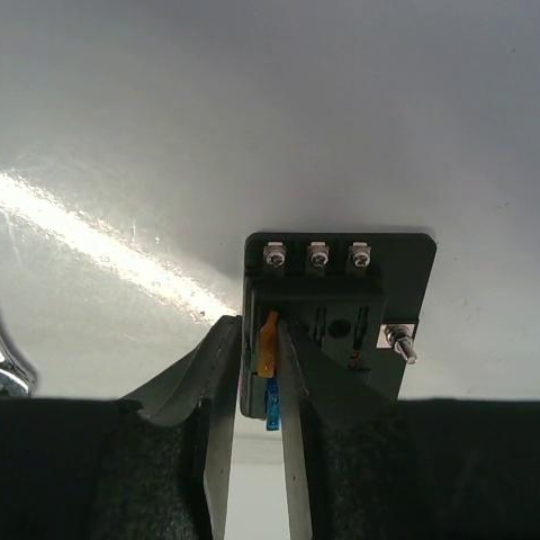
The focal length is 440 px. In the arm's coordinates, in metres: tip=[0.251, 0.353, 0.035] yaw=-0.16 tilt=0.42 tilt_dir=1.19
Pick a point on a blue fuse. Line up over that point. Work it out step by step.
Blue fuse: at (271, 387)
Going straight down, the gripper lands at: (249, 322)
Offset right in the image ≈ 0.008 m
Offset up in the image ≈ -0.028 m
Image right, in the arm's axes = (cos(yaw), sin(yaw)) = (cos(-0.16), sin(-0.16)) = (0.987, -0.159)
Image up, in the arm's axes = (-sin(yaw), cos(yaw)) = (0.159, 0.987)
Move = offset right × image right + offset up × image up = 0.008 × (0.987, -0.159) + (-0.028) × (0.159, 0.987) = (0.003, -0.029) m
Target = tip + move = (0.251, 0.353) + (0.003, -0.029) = (0.254, 0.324) m
Distance to move = √(0.003² + (-0.029)²) = 0.029 m
Lined up before the move (within 0.02 m)? 0.029 ≥ 0.02, so no
